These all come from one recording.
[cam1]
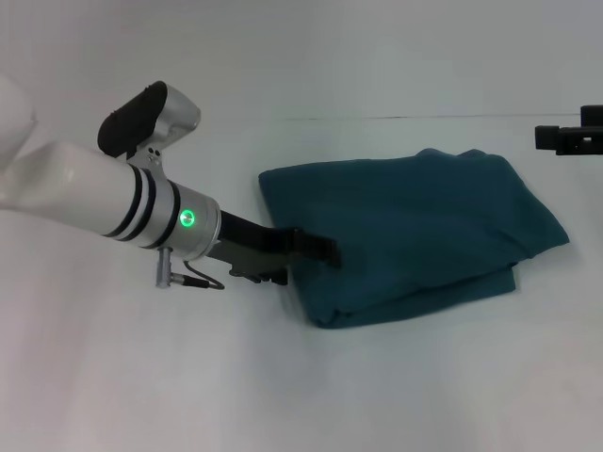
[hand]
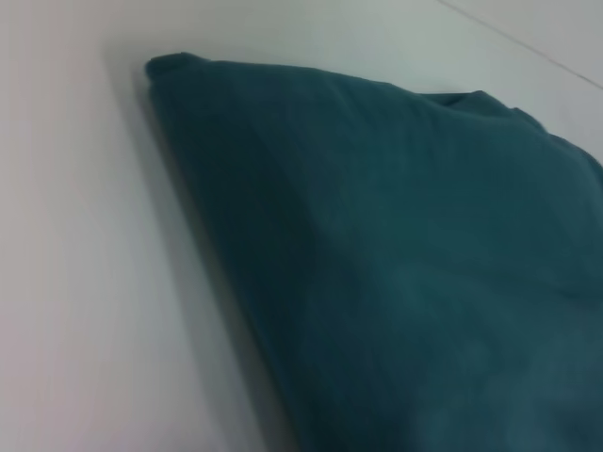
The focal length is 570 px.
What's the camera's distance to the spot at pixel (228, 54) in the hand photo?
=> 10 inches
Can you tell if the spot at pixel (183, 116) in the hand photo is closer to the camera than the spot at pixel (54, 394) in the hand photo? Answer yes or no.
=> no
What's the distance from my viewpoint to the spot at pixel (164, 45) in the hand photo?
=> 9 inches
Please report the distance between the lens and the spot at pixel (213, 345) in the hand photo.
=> 8 inches
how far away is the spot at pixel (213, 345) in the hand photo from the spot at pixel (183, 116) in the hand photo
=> 3 inches
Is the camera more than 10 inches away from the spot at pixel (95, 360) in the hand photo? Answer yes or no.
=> no
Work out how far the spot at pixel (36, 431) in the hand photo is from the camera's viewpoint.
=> 6 inches
